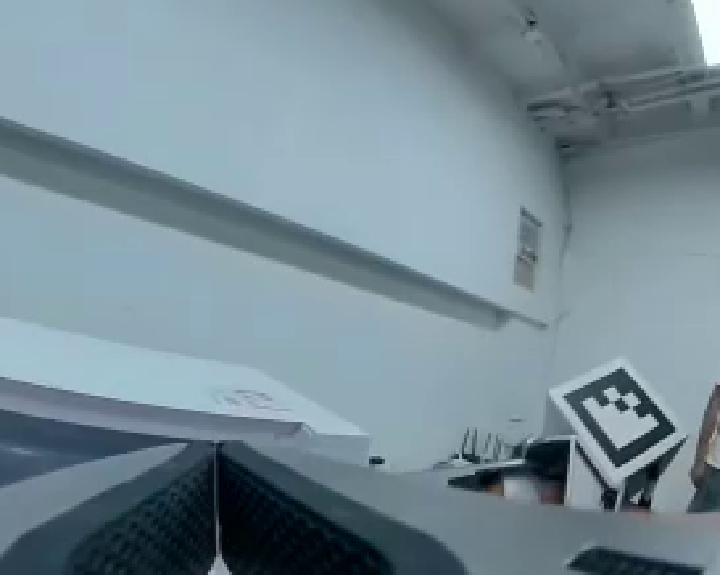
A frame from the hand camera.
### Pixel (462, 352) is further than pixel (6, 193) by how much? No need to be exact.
roughly 6 feet

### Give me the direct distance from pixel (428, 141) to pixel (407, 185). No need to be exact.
roughly 1 foot

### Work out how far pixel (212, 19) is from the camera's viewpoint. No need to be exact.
roughly 4 feet

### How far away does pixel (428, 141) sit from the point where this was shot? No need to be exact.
roughly 7 feet

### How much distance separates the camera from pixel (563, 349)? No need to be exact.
roughly 11 feet

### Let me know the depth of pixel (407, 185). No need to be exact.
roughly 7 feet

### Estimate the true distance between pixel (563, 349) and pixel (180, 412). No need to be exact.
roughly 12 feet

